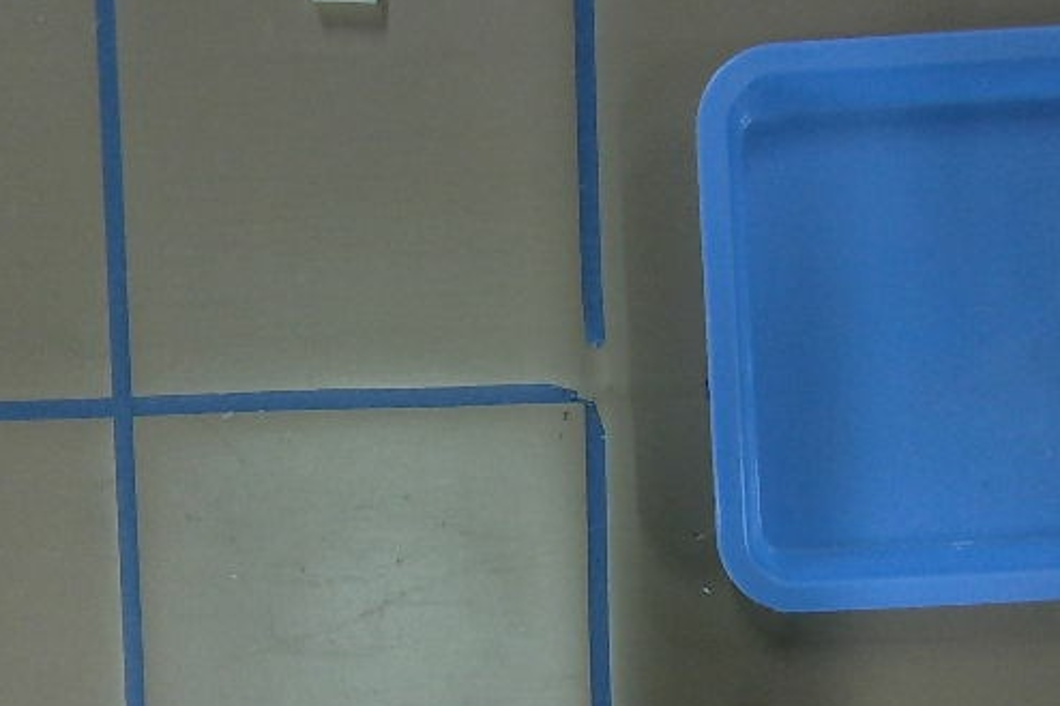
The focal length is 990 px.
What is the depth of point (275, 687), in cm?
51.4
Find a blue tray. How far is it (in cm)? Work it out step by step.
Position in the image: (979, 232)
Edge pixels: (970, 34), (999, 599)
Size in pixels = √((999 - 970)² + (599 - 34)²) = 566 px
Real size ≈ 26.2 cm
Distance = focal length · real size / size in pixels = 990 · 26.2 / 566 = 45.8 cm
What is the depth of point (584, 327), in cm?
50.0
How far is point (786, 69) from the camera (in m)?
0.46
